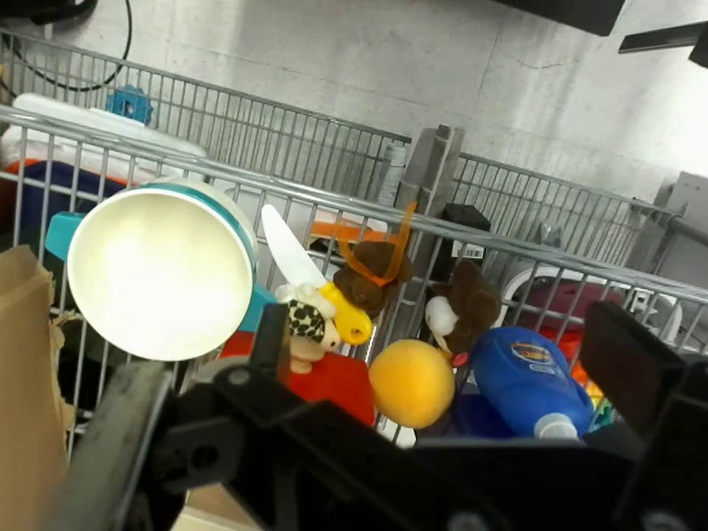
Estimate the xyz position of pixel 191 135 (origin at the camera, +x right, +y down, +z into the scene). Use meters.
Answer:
(-0.316, -0.253, 1.044)

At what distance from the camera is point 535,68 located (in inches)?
42.02

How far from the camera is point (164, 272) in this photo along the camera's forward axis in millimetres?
423

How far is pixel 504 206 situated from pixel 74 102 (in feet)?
2.885

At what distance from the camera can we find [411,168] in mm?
979

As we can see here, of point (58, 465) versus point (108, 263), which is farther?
point (58, 465)

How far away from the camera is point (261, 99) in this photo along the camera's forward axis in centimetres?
96.7

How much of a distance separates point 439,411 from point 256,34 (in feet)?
2.920

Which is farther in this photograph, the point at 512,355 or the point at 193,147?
the point at 193,147

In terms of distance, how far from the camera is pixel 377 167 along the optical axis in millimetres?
1032

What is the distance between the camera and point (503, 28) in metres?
1.044

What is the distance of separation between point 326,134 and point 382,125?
14.2 centimetres

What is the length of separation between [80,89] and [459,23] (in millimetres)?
754

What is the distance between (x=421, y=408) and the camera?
15.65 inches

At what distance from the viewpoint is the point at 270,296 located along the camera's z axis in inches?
15.10

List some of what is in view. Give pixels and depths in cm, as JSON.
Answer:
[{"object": "dish", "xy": [161, 273], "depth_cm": 42.3}, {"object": "blue bottle", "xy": [526, 372], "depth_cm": 38.3}, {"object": "yellow handle", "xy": [346, 316], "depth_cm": 42.2}, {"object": "brown bear", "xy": [374, 259], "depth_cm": 40.5}, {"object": "yellow-orange ball", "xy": [412, 383], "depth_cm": 39.9}]

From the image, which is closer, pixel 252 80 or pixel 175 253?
pixel 175 253

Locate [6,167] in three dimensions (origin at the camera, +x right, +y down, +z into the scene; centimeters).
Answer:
(-51.4, -14.5, 78.9)
